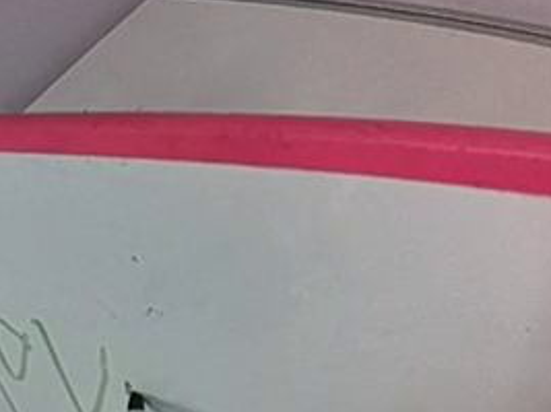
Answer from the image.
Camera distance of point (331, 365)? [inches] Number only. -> 4.2
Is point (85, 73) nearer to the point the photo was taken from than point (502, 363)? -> Nope.
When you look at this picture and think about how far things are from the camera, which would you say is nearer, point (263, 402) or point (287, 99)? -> point (263, 402)
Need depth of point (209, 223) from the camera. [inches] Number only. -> 4.1
